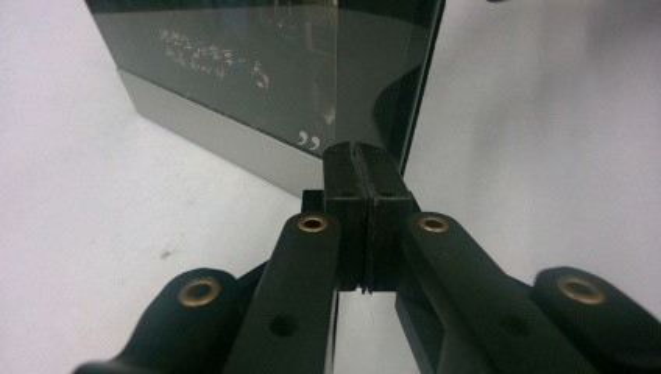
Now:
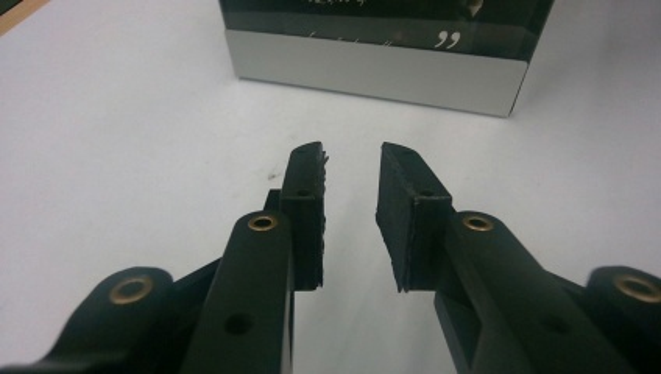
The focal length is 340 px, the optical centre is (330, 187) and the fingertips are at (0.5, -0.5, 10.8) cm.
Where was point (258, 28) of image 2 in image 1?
[141, 74]
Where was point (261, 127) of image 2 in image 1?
[156, 191]
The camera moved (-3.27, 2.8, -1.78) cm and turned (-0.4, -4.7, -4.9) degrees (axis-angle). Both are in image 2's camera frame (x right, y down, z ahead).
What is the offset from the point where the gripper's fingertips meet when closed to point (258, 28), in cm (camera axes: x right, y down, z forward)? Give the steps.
Same point in image 1: (141, 74)
Lens distortion: small
Corrected for the turn = (141, 74) rotated by (0.4, 4.7, 4.9) degrees = (185, 62)
Shift in x = 185 − 258 = -73 px
Pixels from centre = 185 − 330 = -145 px
Depth = (focal length × move right − pixels from centre × move ahead) / shift = (340 × (-3.27) − (-145) × (-1.78)) / (-73) = (-1111.8 − 258.1) / (-73) = -1369.9 / (-73) = 18.8 cm
Right of the camera = (x − centre x) × depth / focal length = (258 − 330) × 18.8 / 340 = -4.0 cm
Down from the camera = (y − centre y) × depth / focal length = (28 − 187) × 18.8 / 340 = -8.8 cm
From the fingertips = (right, down, depth) − fingertips = (-4.0, -8.8, 18.8) − (0.5, -0.5, 10.8) = (-4.5, -8.3, 8.0) cm
Between the fingers? no
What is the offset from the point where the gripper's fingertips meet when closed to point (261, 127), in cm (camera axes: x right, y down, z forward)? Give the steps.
Same point in image 1: (156, 191)
Lens distortion: small
Corrected for the turn = (156, 191) rotated by (0.4, 4.7, 4.9) degrees = (190, 175)
Shift in x = 190 − 261 = -71 px
Pixels from centre = 190 − 330 = -140 px
Depth = (focal length × move right − pixels from centre × move ahead) / shift = (340 × (-3.27) − (-140) × (-1.78)) / (-71) = (-1111.8 − 249.2) / (-71) = -1361 / (-71) = 19.2 cm
Right of the camera = (x − centre x) × depth / focal length = (261 − 330) × 19.2 / 340 = -3.9 cm
Down from the camera = (y − centre y) × depth / focal length = (127 − 187) × 19.2 / 340 = -3.4 cm
From the fingertips = (right, down, depth) − fingertips = (-3.9, -3.4, 19.2) − (0.5, -0.5, 10.8) = (-4.4, -2.9, 8.4) cm
Between the fingers? no
